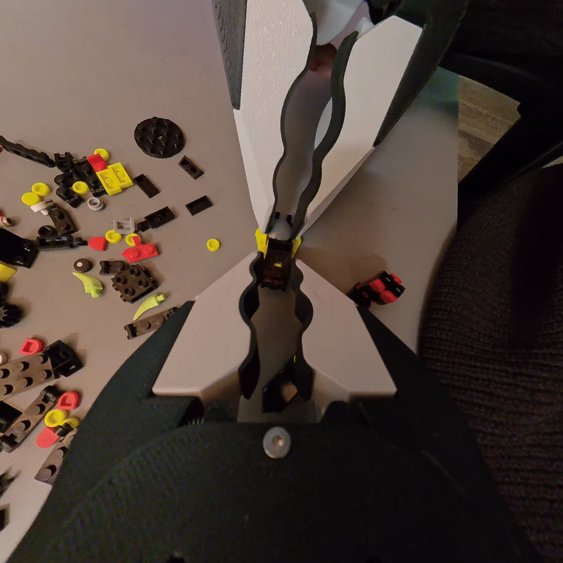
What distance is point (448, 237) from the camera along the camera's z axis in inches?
7.98

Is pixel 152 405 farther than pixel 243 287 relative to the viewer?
No

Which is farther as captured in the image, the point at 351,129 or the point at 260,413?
the point at 260,413

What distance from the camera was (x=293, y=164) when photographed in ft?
0.62

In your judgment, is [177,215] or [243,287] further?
[177,215]

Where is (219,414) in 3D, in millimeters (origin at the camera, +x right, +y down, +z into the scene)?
(-15, 33, 58)

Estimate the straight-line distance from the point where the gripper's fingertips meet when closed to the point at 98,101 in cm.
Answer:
17.2

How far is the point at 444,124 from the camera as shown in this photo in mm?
240

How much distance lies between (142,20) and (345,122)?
0.22 meters

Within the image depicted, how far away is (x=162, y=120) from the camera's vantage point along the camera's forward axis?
17.0 cm

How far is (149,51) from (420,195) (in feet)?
0.82

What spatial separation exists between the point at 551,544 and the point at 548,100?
1.021 feet

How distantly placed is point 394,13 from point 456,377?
174mm

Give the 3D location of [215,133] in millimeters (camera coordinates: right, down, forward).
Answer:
(-50, -113, 180)

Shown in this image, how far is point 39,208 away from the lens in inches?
5.30

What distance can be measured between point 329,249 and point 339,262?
0.48 inches

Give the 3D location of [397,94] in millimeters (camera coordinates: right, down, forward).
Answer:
(50, -80, 101)

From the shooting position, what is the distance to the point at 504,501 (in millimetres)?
116

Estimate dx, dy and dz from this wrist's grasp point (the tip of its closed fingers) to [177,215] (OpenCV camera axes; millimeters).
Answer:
(-70, -30, 5)

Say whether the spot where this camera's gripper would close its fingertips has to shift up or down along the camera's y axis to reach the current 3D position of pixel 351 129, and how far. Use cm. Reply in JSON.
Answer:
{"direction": "up", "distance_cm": 5.5}

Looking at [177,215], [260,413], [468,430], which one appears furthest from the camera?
[177,215]

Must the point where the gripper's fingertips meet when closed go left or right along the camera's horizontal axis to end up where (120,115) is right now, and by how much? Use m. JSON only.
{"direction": "left", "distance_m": 0.114}

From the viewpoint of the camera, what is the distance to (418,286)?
0.18m

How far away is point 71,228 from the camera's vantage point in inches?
5.47

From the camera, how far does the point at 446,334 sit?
0.15m

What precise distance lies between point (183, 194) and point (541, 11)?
0.27 metres

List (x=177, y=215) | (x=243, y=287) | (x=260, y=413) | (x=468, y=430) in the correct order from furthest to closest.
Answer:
(x=177, y=215) → (x=260, y=413) → (x=243, y=287) → (x=468, y=430)
